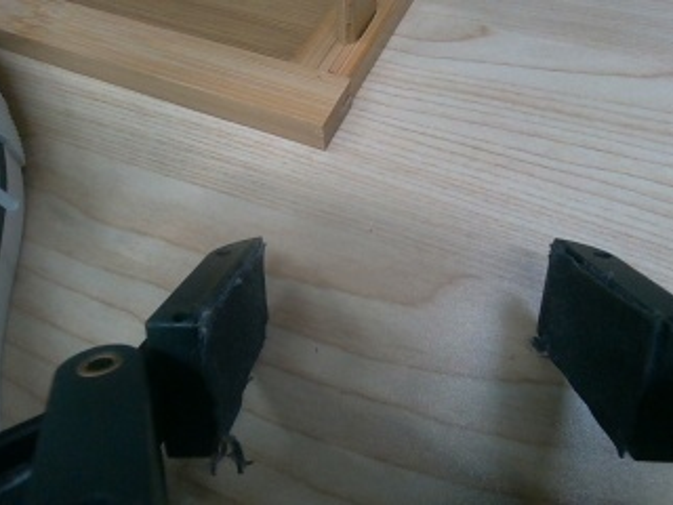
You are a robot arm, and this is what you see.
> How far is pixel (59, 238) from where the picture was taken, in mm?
124 mm from the camera.
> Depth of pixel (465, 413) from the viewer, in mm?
I'd estimate 97 mm.
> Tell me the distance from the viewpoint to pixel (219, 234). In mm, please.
Close to 122 mm.
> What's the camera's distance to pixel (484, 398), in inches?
About 3.9 in from the camera.
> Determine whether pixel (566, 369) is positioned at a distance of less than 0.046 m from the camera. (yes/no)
No.
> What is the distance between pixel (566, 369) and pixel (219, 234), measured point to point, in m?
Best guess: 0.088 m.
